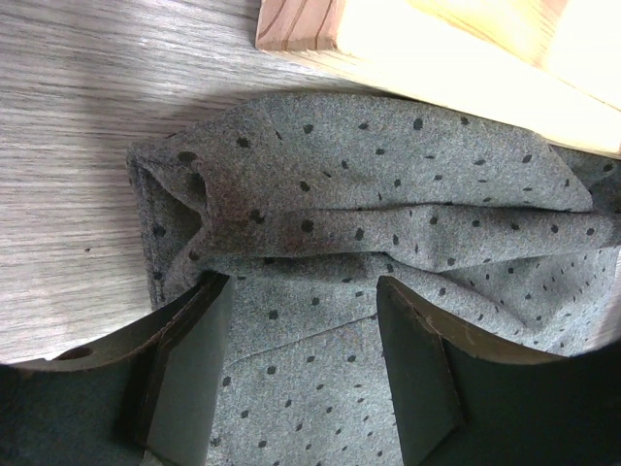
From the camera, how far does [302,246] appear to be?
5.39 inches

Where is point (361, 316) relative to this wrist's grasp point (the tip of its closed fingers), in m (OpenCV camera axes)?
(0.027, 0.020, 0.030)

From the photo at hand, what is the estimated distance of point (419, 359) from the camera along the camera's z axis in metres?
0.093

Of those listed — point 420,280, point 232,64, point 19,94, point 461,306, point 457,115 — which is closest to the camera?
point 19,94

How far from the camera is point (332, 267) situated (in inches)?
6.00

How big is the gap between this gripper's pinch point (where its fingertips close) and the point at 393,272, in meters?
0.044

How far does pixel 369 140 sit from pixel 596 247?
16.2cm

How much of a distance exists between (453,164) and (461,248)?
43 millimetres

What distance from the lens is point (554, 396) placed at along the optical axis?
4.8 centimetres

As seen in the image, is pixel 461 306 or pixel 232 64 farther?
pixel 461 306

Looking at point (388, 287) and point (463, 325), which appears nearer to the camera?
point (463, 325)

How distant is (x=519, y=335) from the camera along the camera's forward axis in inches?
9.81

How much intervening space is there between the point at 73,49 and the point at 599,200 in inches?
10.74

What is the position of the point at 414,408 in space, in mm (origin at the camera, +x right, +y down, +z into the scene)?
(26, 44, 97)

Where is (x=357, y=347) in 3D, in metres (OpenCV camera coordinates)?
(0.022, 0.054, 0.183)

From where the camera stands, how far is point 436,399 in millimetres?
81

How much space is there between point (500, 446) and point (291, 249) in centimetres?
8.8

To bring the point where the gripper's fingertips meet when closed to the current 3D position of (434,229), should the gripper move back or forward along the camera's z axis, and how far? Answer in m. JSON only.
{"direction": "forward", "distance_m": 0.030}

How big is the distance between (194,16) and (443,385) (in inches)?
4.82

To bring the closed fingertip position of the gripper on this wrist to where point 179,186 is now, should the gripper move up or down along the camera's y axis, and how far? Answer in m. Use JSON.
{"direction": "up", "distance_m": 0.034}

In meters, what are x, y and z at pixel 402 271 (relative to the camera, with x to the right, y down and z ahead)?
(0.041, 0.016, 0.172)

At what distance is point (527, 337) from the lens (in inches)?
10.05

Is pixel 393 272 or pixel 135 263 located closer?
pixel 135 263

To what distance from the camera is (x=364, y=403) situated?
0.660 ft

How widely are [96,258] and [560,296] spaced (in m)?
0.289

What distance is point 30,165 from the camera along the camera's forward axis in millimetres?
109

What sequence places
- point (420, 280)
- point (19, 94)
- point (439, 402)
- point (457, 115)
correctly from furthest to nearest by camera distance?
point (420, 280) → point (457, 115) → point (19, 94) → point (439, 402)
